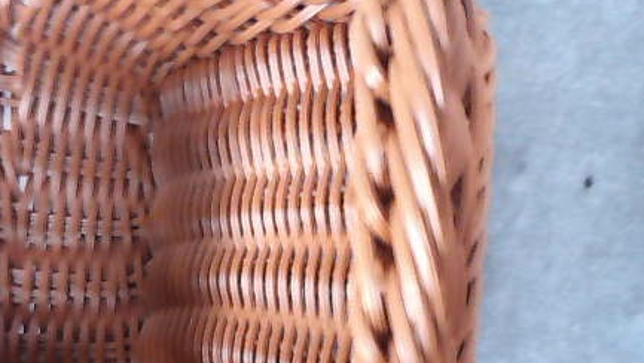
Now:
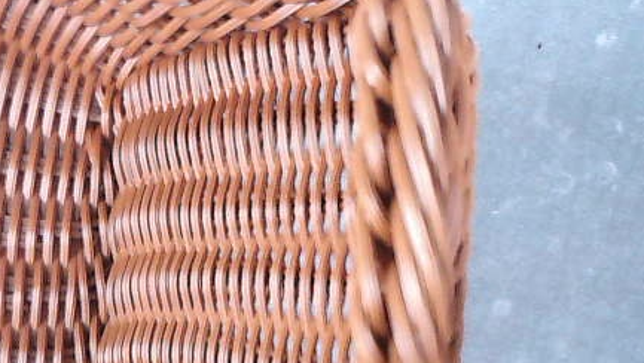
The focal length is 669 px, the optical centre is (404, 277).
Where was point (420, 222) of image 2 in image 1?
moved
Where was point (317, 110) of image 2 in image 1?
moved
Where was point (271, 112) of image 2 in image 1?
moved
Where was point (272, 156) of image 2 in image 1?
moved
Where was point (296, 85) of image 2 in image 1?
moved
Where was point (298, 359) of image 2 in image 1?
moved
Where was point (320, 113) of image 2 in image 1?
moved
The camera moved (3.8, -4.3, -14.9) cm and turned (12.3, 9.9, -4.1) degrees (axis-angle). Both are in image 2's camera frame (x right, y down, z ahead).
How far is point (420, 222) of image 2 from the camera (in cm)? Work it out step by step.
Same point in image 1: it moved, so can't triangulate
Depth by eye ≈ 9.0 cm
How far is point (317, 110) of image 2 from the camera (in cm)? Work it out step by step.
Same point in image 1: it moved, so can't triangulate
Depth by eye ≈ 19.5 cm
